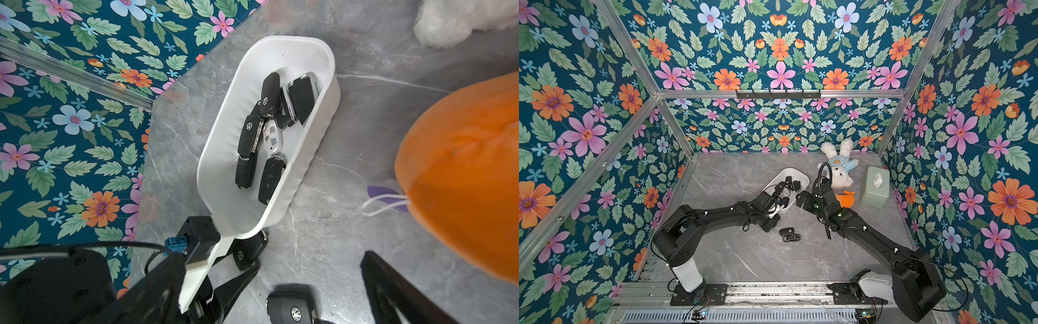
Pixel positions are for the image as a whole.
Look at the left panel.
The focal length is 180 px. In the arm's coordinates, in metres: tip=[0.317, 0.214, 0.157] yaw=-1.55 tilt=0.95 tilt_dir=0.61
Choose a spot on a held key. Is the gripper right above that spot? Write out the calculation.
Held key: at (248, 252)
Going straight down, the gripper lands at: (347, 236)
Offset right in the picture ≈ -0.136 m
Offset up in the picture ≈ -0.028 m
Picture right, in the arm's axes = (cos(yaw), sin(yaw)) = (cos(-1.55), sin(-1.55)) = (0.021, -1.000)
Picture up, in the arm's axes = (-sin(yaw), cos(yaw)) = (1.000, 0.021)
Move = offset right × picture right + offset up × picture up = -0.136 × (0.021, -1.000) + (-0.028) × (1.000, 0.021) = (-0.031, 0.135) m
Target = tip + move = (0.317, 0.214) + (-0.031, 0.135) = (0.286, 0.349) m
Distance to move = √((-0.031)² + 0.135²) = 0.139 m
Lined up (within 0.02 m)? 0.139 ≥ 0.02, so no
